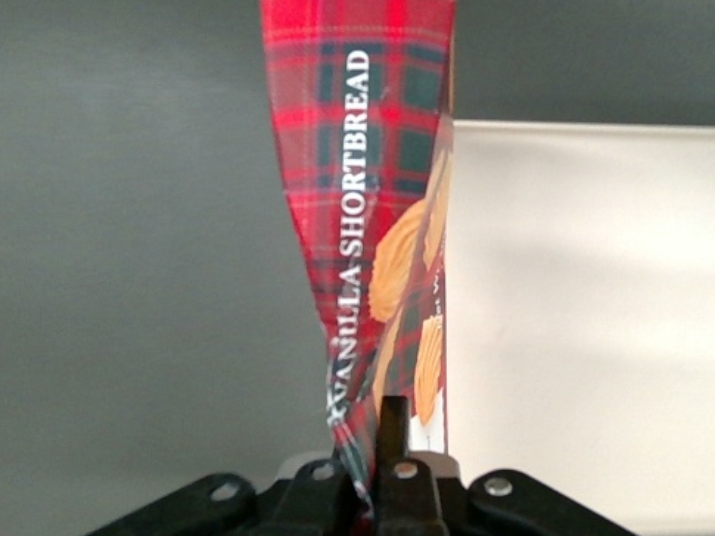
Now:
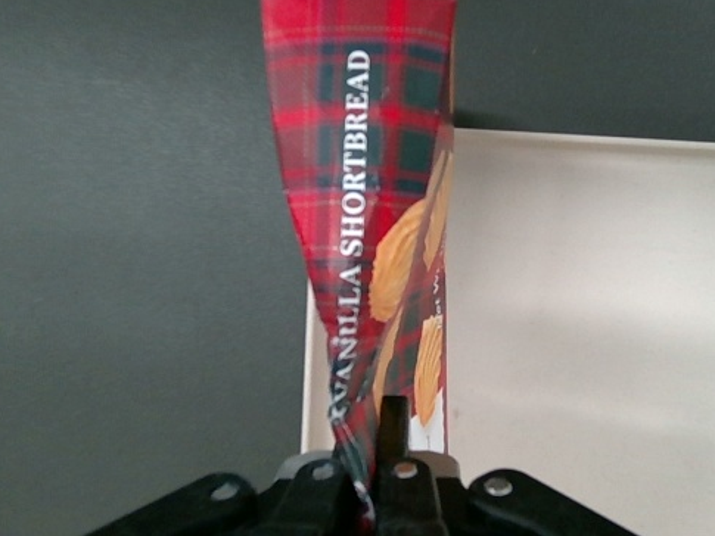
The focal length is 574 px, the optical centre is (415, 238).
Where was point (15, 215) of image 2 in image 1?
[159, 198]
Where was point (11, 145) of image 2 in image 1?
[151, 143]
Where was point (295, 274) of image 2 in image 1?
hidden
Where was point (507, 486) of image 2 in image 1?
on the gripper
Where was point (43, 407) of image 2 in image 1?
[193, 343]
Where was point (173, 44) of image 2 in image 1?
hidden
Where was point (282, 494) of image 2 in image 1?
on the gripper
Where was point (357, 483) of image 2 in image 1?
on the gripper
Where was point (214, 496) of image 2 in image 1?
on the gripper
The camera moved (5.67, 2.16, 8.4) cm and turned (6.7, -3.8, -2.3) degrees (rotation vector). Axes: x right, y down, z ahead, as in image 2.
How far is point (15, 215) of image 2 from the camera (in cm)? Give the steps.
In image 1: (159, 198)
Lens distortion: small
Without the rotation = (159, 198) rotated by (-6.7, 3.8, 2.3) degrees = (204, 256)
Parallax in x = 204 - 15 = 189 px
Pixels from centre = 204 - 415 = -211 px
Depth = (focal length * move right - pixels from centre * move ahead) / parallax = (574 * 5.67 - (-211) * 8.4) / 189 = (3254.58 - (-1772.4)) / 189 = 5026.98 / 189 = 26.6 cm
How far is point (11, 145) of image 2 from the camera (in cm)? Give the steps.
In image 1: (151, 143)
Lens distortion: small
Without the rotation = (151, 143) rotated by (-6.7, 3.8, 2.3) degrees = (201, 203)
Parallax in x = 201 - 11 = 190 px
Pixels from centre = 201 - 415 = -214 px
Depth = (focal length * move right - pixels from centre * move ahead) / parallax = (574 * 5.67 - (-214) * 8.4) / 190 = (3254.58 - (-1797.6)) / 190 = 5052.18 / 190 = 26.6 cm
